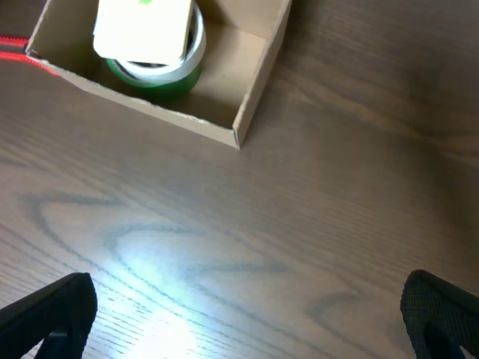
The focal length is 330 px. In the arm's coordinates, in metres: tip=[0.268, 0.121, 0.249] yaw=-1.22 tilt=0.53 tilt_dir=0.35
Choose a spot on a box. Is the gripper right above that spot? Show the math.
Box: at (245, 23)
Going straight down, the gripper lands at: (247, 235)
Offset right in the image ≈ -0.003 m
Offset up in the image ≈ 0.228 m
Image right, in the arm's axes = (cos(yaw), sin(yaw)) = (cos(-1.22), sin(-1.22)) = (0.344, -0.939)
Image up, in the arm's axes = (-sin(yaw), cos(yaw)) = (0.939, 0.344)
Move = offset right · image right + offset up · image up = -0.003 · (0.344, -0.939) + 0.228 · (0.939, 0.344) = (0.213, 0.081) m
Goal = tip + move = (0.268, 0.121) + (0.213, 0.081) = (0.481, 0.202) m
Length of the move = √(0.213² + 0.081²) = 0.228 m
Lined up (within 0.02 m)? 0.228 ≥ 0.02, so no
